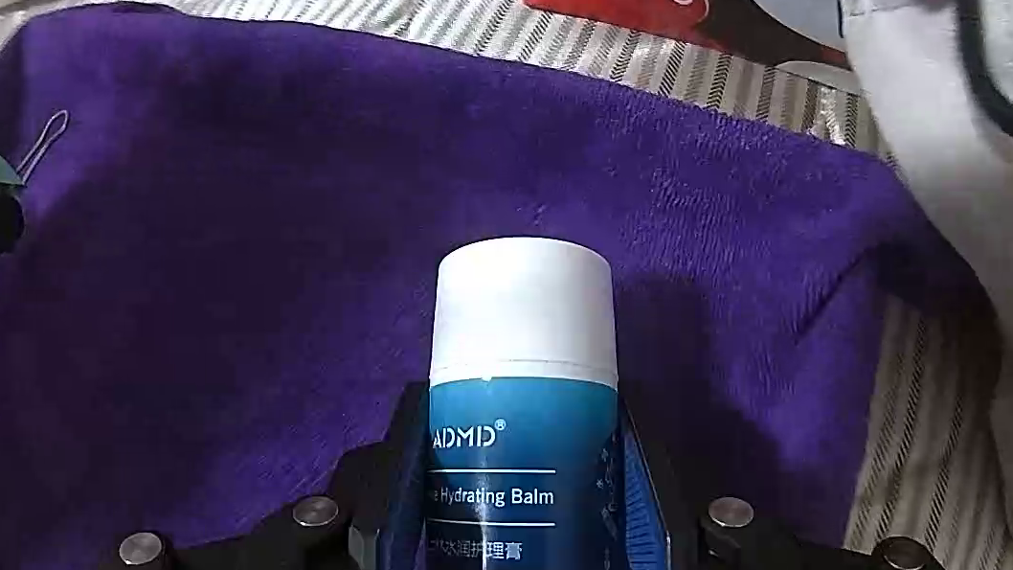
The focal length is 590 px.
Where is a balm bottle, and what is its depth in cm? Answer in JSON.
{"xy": [524, 559], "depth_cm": 8.1}
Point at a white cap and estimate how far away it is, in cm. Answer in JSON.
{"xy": [519, 305], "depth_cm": 9.9}
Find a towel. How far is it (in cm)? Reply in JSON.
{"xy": [205, 317], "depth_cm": 15.0}
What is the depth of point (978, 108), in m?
0.065
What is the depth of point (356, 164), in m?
0.162
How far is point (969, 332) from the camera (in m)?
0.136
